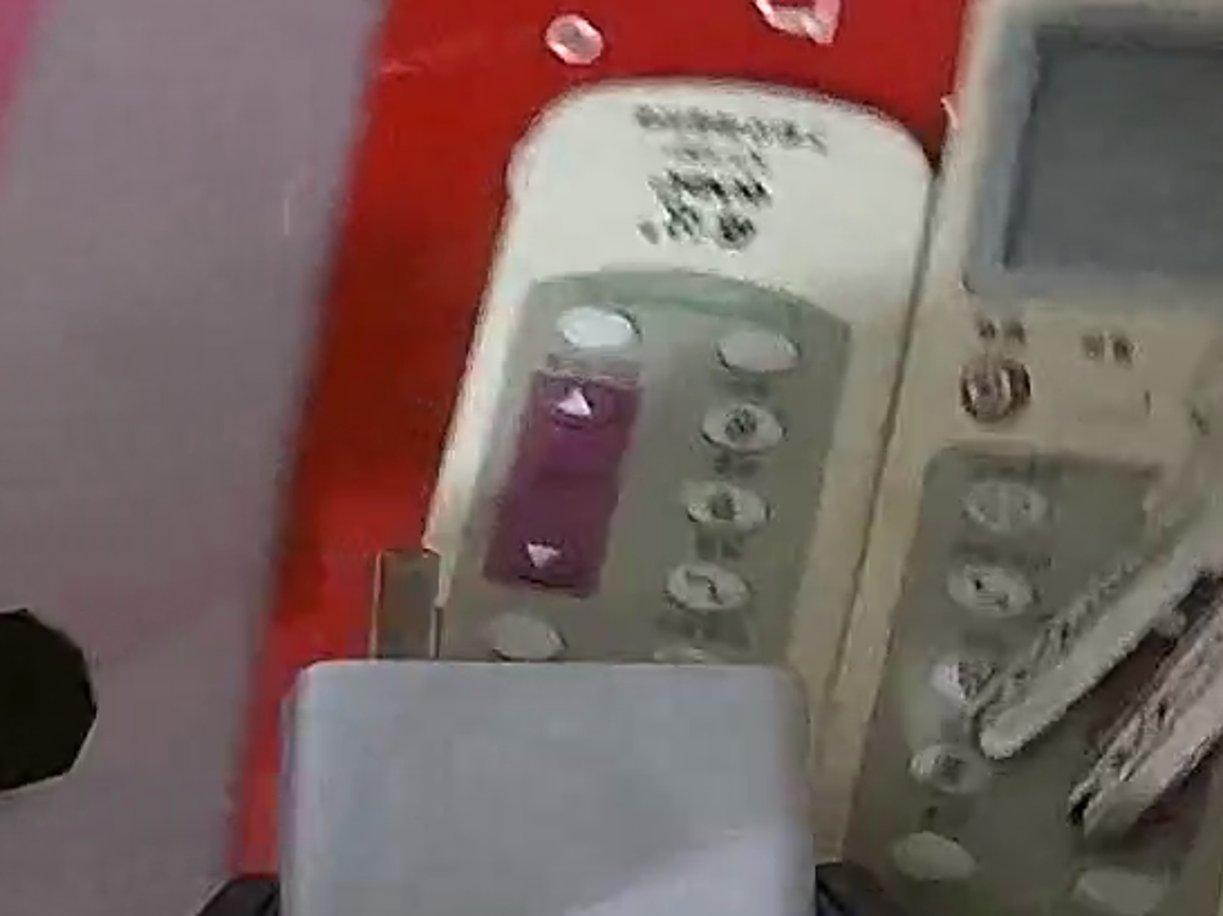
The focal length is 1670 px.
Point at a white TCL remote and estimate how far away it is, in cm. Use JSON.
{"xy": [657, 462], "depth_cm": 19.1}
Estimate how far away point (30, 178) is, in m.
0.194
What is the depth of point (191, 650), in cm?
21.2
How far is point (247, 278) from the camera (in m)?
0.222
